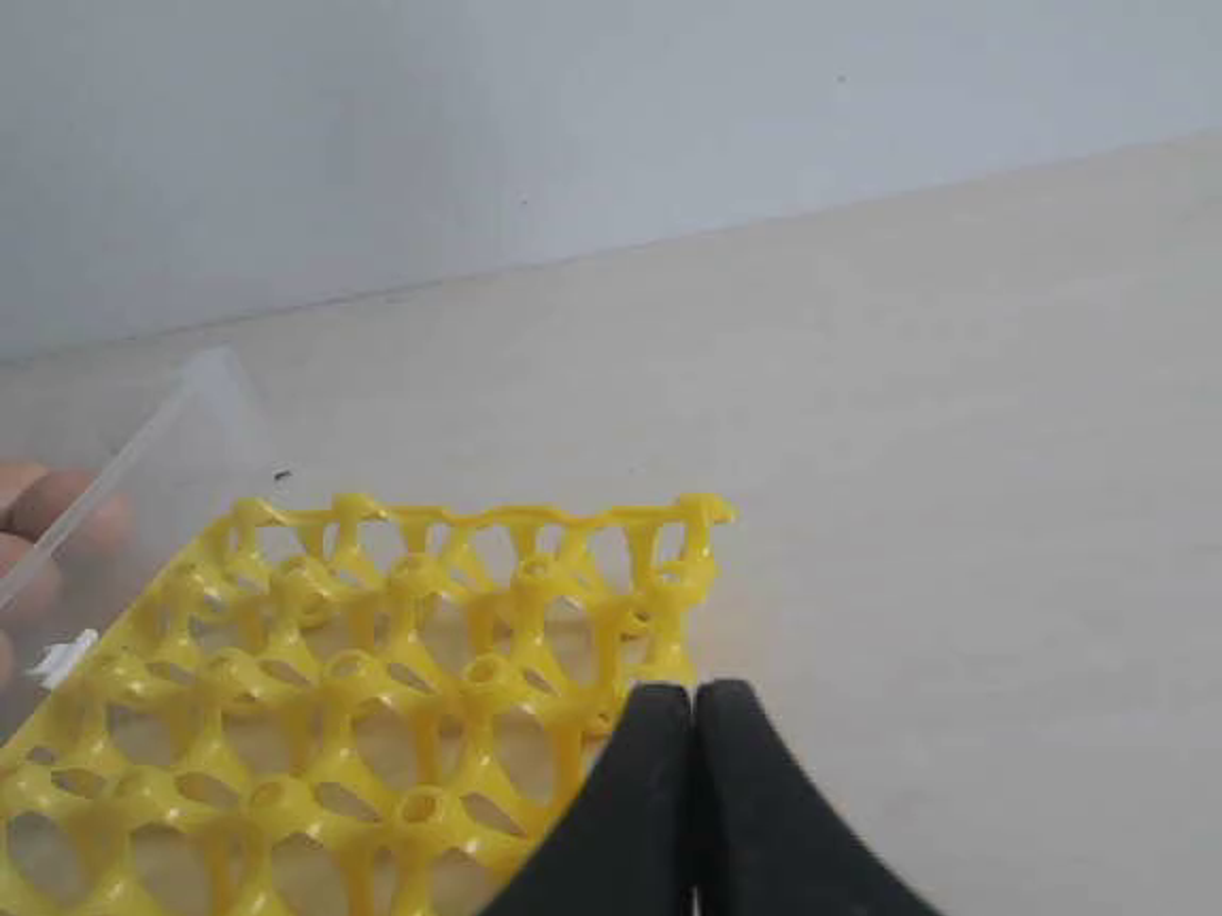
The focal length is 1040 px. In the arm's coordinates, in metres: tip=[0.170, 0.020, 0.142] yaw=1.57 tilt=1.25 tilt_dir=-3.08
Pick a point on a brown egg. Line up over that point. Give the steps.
Brown egg: pixel (107, 526)
Going straight down, the gripper lands: below the picture
Error right in the picture ≈ -0.239 m
Error up in the picture ≈ 0.226 m
Picture right, in the arm's axes = (cos(yaw), sin(yaw)) = (cos(1.57), sin(1.57)) = (0.001, 1.000)
Picture up, in the arm's axes = (-sin(yaw), cos(yaw)) = (-1.000, 0.001)
Move = error right × picture right + error up × picture up = -0.239 × (0.001, 1.000) + 0.226 × (-1.000, 0.001) = (-0.226, -0.239) m
Goal = tip + move = (0.170, 0.020) + (-0.226, -0.239) = (-0.056, -0.219) m
Length of the move = √((-0.226)² + (-0.239)²) = 0.329 m
Lined up before the move (within 0.02 m)? 0.329 ≥ 0.02, so no
